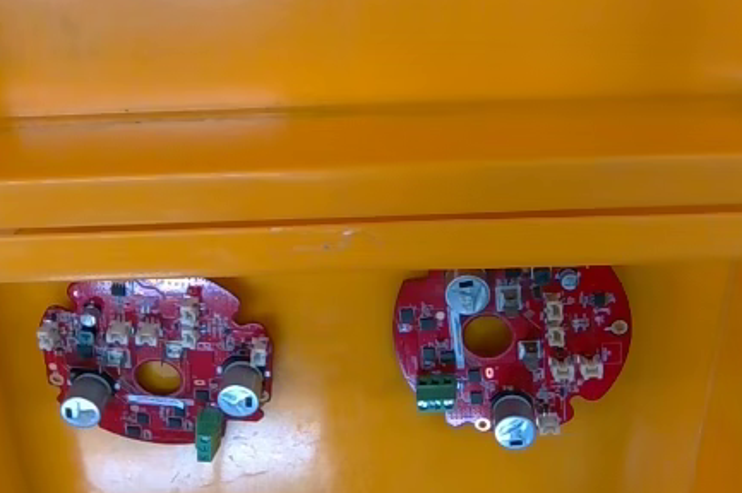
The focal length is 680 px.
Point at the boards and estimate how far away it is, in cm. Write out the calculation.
Pixel: (155, 362)
Edges: (45, 360), (271, 360)
Size in the image = 271 - 45 = 226 px
Physical size ≈ 9.3 cm
Distance from the camera = focal length * physical size / size in the image = 680 * 9.3 / 226 = 28.0 cm
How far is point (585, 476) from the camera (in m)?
0.300
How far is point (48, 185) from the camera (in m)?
0.186
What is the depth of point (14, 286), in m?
0.270
